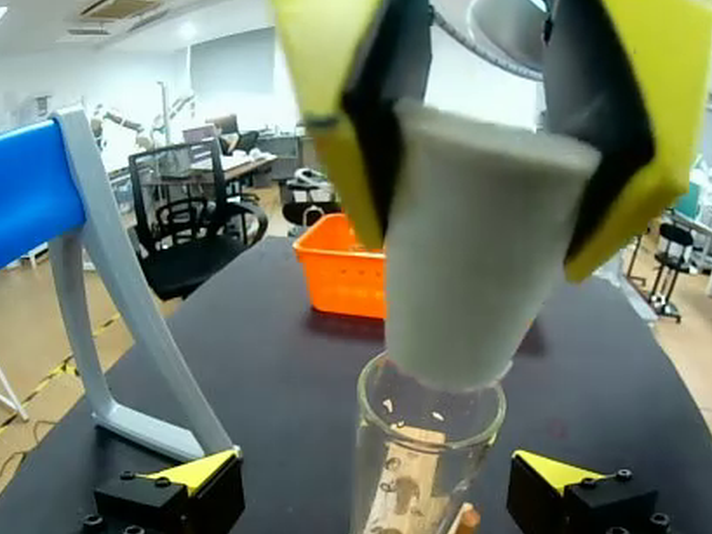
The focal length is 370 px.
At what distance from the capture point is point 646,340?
1.319 feet

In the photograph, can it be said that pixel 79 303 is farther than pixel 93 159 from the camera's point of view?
Yes

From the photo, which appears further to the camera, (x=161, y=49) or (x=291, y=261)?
(x=161, y=49)

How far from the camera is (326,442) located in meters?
0.278

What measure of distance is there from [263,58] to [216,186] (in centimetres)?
449.6

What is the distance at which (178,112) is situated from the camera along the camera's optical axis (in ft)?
9.530

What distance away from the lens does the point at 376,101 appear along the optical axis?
0.190ft

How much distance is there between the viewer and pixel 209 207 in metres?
1.629

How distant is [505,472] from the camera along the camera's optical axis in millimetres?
241

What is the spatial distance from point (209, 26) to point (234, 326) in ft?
18.018

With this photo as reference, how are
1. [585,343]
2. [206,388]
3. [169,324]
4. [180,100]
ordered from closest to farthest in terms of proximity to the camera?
[206,388] → [585,343] → [169,324] → [180,100]

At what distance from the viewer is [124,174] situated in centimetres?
252.4

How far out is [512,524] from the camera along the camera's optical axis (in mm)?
197

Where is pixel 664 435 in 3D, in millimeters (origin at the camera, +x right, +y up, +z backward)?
(314, -157, -247)

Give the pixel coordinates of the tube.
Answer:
(408, 533)

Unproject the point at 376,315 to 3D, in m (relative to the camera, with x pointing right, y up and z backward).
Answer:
(0.026, -0.060, -0.449)

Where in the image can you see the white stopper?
[469,260]

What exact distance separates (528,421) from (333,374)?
196 millimetres

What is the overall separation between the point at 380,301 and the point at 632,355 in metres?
0.342
